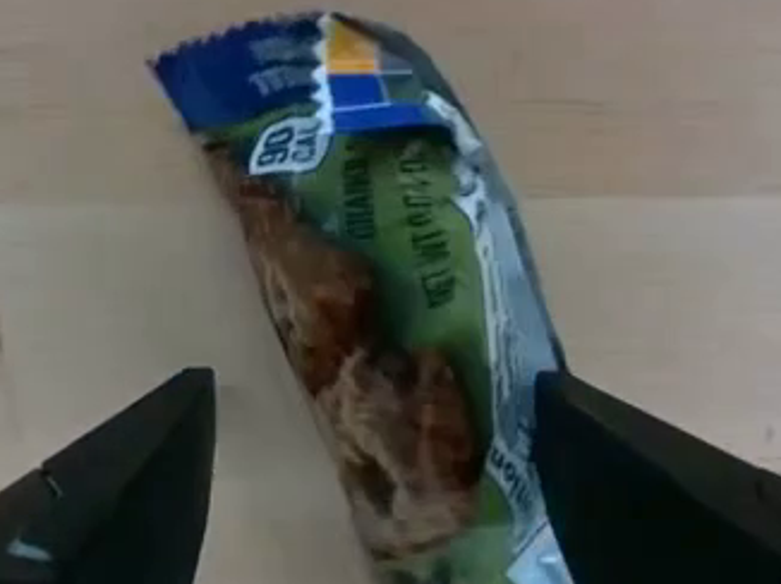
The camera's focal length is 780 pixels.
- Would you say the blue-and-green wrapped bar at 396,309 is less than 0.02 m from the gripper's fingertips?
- No.
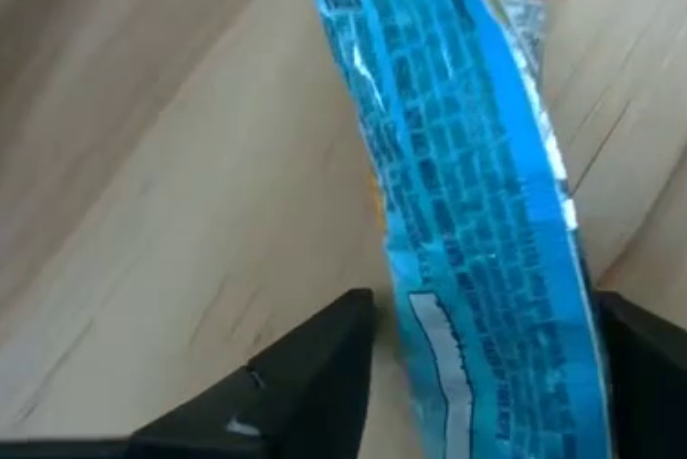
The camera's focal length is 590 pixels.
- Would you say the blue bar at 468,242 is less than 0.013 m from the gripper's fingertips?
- No.
